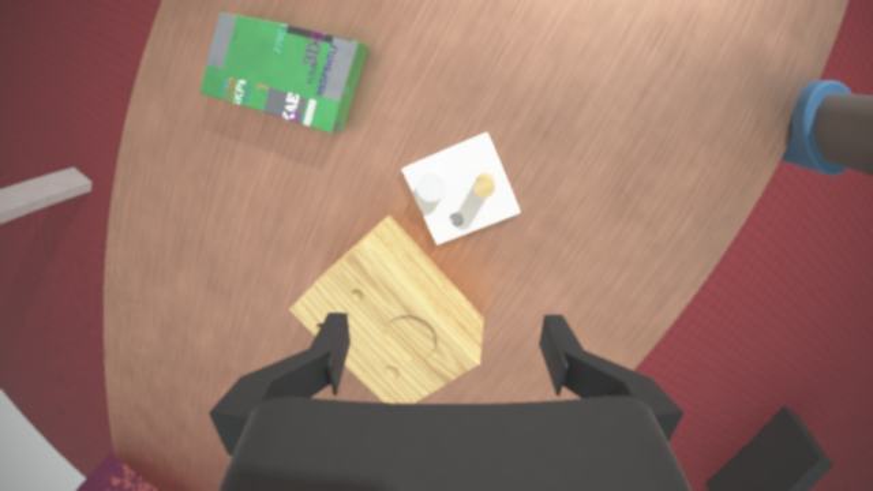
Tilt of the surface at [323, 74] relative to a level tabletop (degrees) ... 0 deg
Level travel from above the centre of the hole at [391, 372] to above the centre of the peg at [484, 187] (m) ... 0.16 m
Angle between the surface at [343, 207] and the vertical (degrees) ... 90 deg
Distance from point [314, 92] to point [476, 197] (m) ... 0.15 m
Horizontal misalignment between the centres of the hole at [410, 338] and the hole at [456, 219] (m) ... 0.08 m
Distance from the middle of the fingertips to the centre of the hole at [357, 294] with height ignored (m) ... 0.09 m
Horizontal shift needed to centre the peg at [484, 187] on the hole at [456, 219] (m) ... 0.04 m
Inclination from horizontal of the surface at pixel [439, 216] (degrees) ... 0 deg
